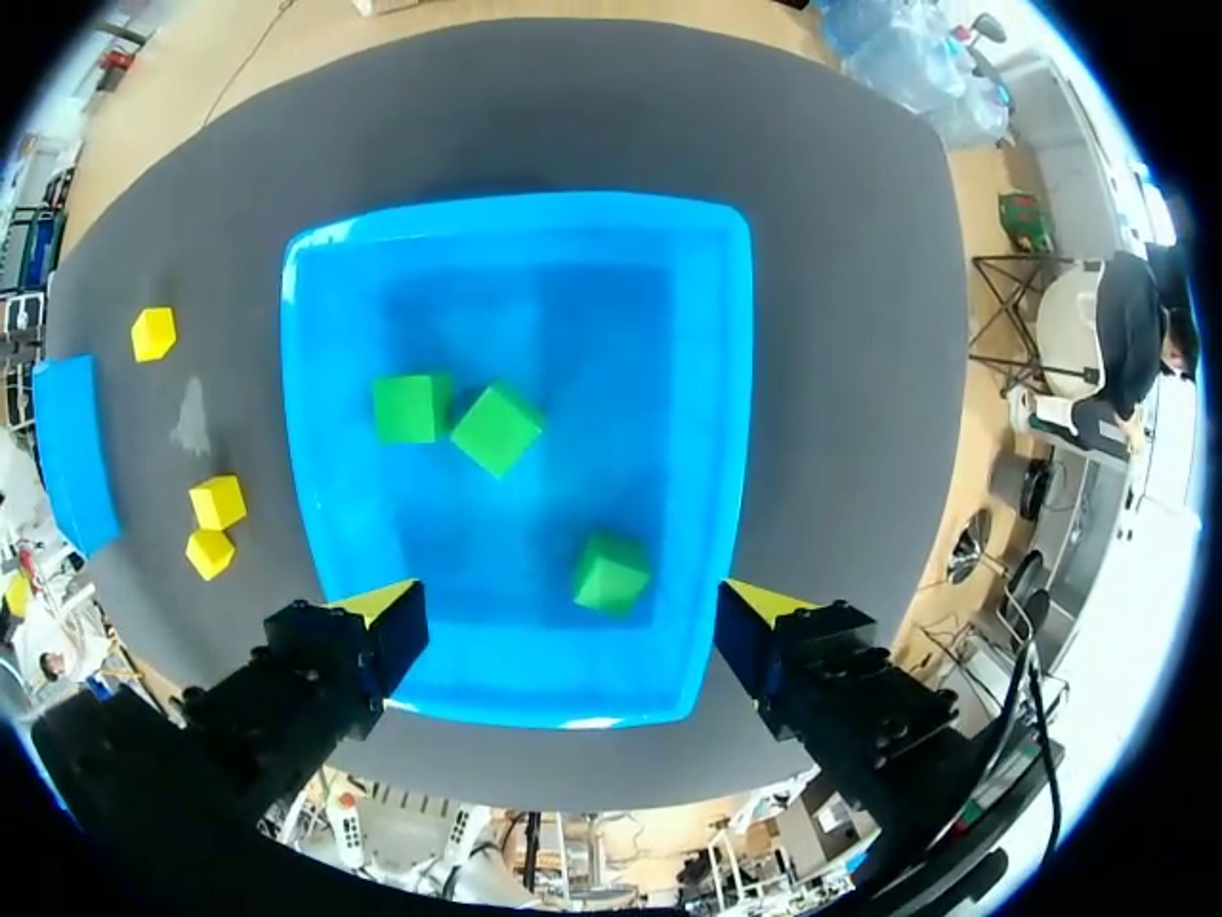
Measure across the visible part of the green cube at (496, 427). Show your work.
Physical span ≈ 2.8 cm
Edge pixels: (472, 407), (523, 450)
Span in the image = √((523 − 472)² + (450 − 407)²) = 67 px
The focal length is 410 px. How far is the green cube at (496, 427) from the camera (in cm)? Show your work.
Depth = focal length × physical span / span in the image = 410 × 2.8 / 67 = 17.1 cm
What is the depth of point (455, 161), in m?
0.167
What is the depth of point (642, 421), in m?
0.197
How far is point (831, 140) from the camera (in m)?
0.161
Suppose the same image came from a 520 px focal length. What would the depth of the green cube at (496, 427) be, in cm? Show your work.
Depth = focal length × physical span / span in the image = 520 × 2.8 / 67 = 21.7 cm
